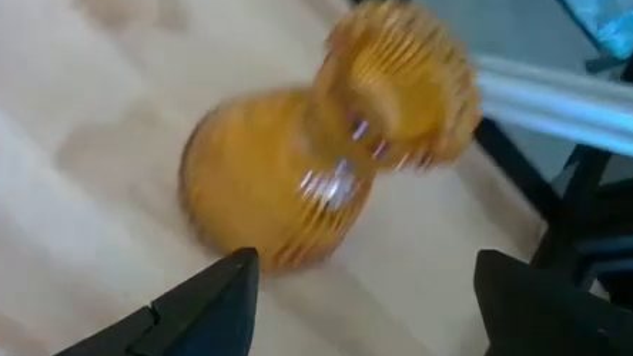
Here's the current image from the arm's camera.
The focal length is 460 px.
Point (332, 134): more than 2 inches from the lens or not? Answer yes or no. yes
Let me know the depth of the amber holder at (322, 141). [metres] 0.120
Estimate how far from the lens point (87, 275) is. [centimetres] 13.6
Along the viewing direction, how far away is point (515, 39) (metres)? 1.514
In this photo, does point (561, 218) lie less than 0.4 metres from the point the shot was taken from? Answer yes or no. yes
